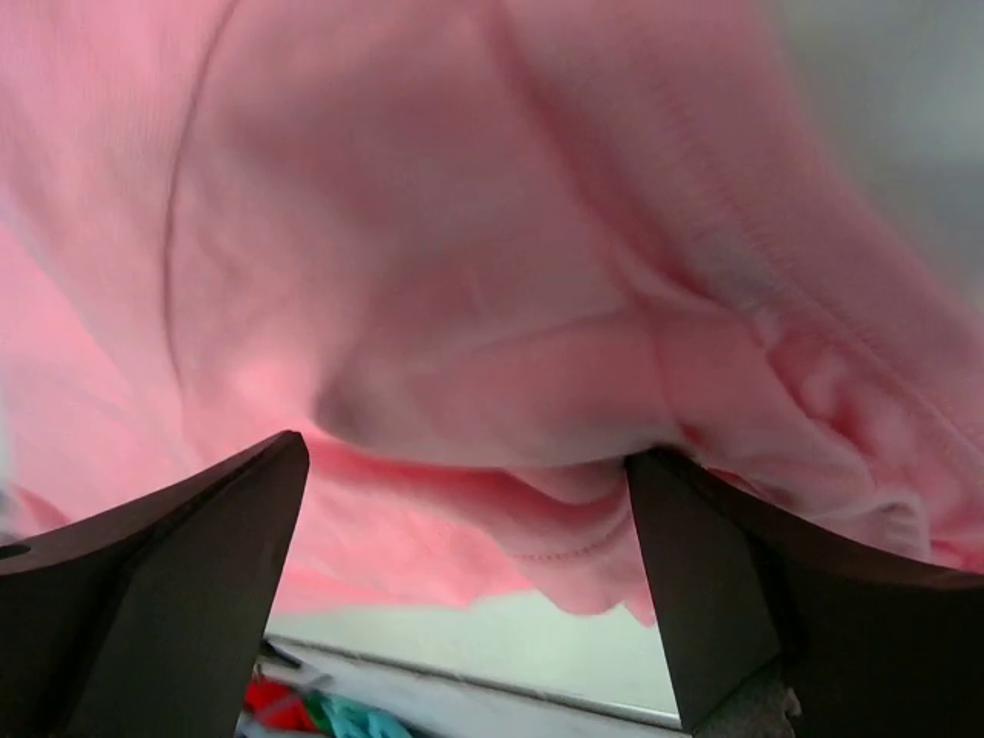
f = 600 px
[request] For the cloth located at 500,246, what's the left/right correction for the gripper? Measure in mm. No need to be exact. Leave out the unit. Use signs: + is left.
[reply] -8
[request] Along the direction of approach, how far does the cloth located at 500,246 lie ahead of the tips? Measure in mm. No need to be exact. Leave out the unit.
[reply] 9
